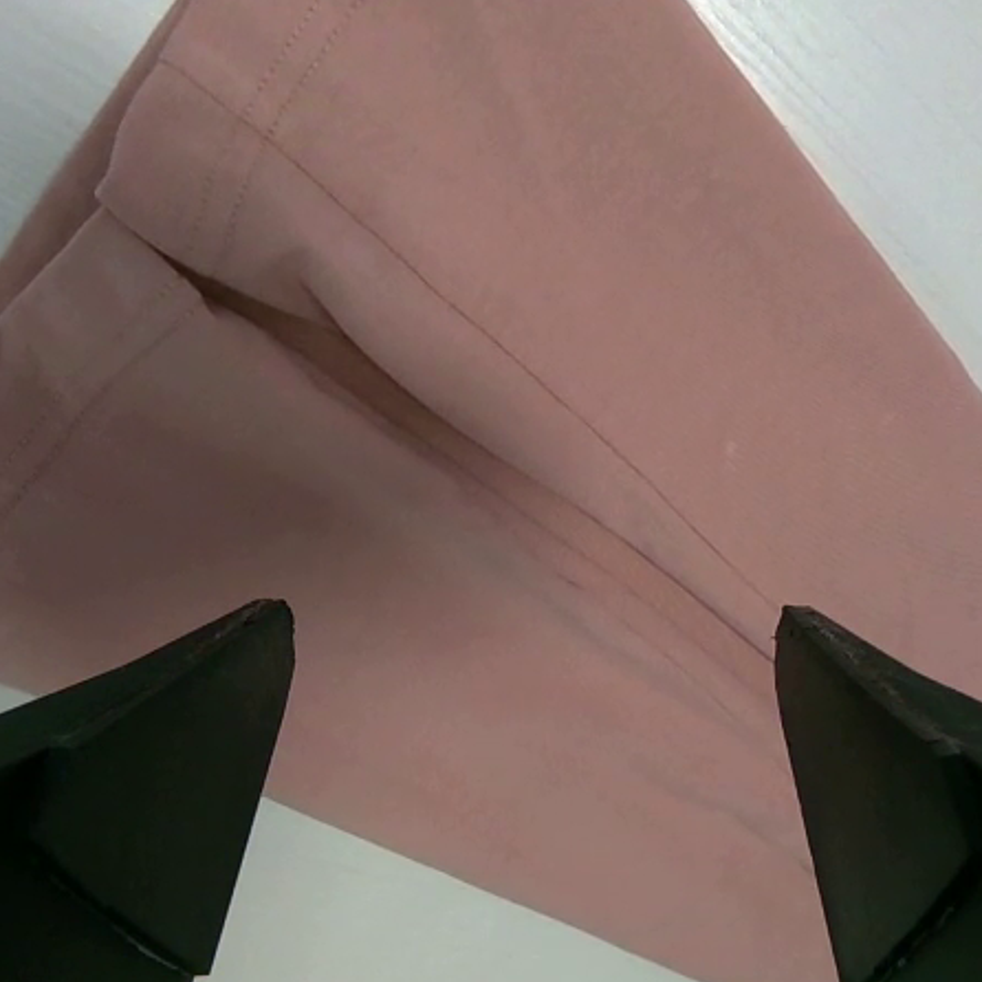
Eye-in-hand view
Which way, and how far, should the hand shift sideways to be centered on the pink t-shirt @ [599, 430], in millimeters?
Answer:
Probably 16 mm right.
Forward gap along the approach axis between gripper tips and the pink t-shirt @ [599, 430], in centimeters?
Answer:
Roughly 9.6 cm ahead of the tips.
